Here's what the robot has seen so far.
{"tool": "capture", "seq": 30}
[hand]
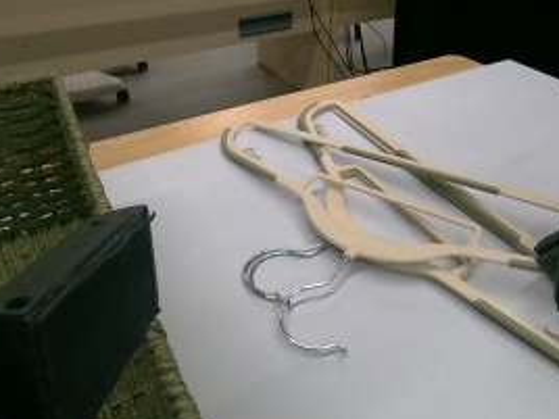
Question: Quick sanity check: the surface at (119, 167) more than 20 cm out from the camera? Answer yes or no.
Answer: yes

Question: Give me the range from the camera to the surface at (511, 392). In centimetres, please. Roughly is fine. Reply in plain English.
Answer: The camera's distance to the surface at (511, 392) comes out to 26 cm.

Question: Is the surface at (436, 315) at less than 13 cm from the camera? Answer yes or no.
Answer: no

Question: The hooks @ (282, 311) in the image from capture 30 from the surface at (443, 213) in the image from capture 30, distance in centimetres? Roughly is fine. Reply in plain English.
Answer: Measured point to point, the hooks @ (282, 311) in the image from capture 30 and the surface at (443, 213) in the image from capture 30 are 17 cm apart.

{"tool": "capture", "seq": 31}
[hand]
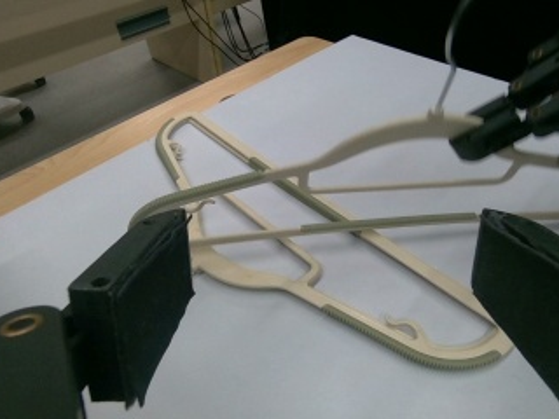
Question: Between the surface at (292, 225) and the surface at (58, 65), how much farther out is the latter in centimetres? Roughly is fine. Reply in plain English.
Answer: Relative to the camera, the surface at (58, 65) is deeper than the surface at (292, 225) by 94 cm.

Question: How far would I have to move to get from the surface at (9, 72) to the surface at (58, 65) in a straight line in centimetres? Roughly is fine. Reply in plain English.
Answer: The vector from the surface at (9, 72) to the surface at (58, 65) has a length of 14 cm.

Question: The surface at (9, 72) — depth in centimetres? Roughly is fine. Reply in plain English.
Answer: The depth of the surface at (9, 72) is 120 cm.

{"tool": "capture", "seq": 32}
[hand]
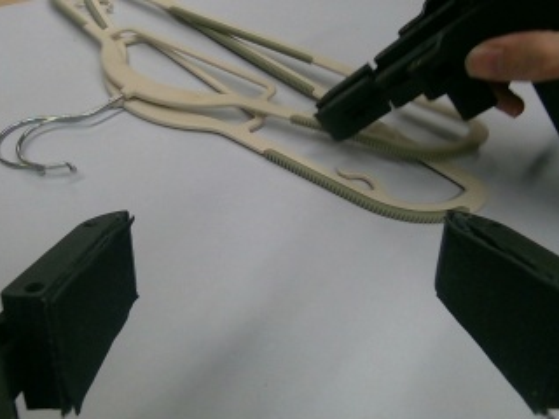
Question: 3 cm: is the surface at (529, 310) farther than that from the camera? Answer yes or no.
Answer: yes

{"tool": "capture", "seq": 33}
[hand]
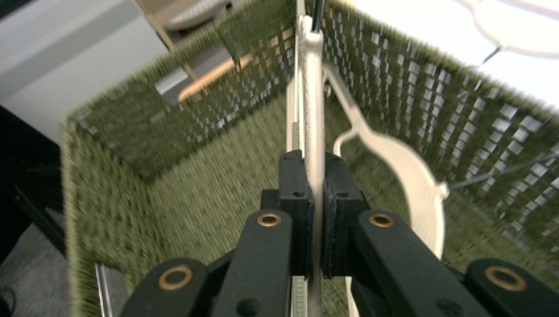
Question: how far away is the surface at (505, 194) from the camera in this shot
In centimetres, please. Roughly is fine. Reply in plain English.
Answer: From where the picture was taken, the surface at (505, 194) is about 19 cm away.

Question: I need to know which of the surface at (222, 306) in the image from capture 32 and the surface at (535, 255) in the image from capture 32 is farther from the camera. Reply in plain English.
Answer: Of the surface at (222, 306) in the image from capture 32 and the surface at (535, 255) in the image from capture 32, the one sitting further away is the surface at (222, 306) in the image from capture 32.

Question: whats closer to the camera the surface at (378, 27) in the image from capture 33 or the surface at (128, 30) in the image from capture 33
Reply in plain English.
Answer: Of the surface at (378, 27) in the image from capture 33 and the surface at (128, 30) in the image from capture 33, the camera is closer to the surface at (378, 27) in the image from capture 33.

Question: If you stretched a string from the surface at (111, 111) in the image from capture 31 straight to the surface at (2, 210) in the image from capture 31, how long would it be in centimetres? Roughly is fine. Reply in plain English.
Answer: Straight-line distance, the surface at (111, 111) in the image from capture 31 to the surface at (2, 210) in the image from capture 31: 141 cm.

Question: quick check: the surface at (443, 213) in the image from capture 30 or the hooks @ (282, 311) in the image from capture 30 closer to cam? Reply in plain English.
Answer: In the comparison between the surface at (443, 213) in the image from capture 30 and the hooks @ (282, 311) in the image from capture 30, the closer to the camera is the hooks @ (282, 311) in the image from capture 30.

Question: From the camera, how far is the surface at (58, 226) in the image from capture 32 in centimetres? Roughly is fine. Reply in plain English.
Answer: The distance from the camera to the surface at (58, 226) in the image from capture 32 is 18 cm.

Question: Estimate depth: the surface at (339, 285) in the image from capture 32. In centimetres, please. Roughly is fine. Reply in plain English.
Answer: Seen from the camera, the surface at (339, 285) in the image from capture 32 lies at a depth of 18 cm.

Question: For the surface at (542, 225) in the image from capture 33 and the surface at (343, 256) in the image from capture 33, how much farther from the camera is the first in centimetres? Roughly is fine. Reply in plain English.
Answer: With the surface at (343, 256) in the image from capture 33 set to zero depth, the surface at (542, 225) in the image from capture 33 sits at 10 cm.

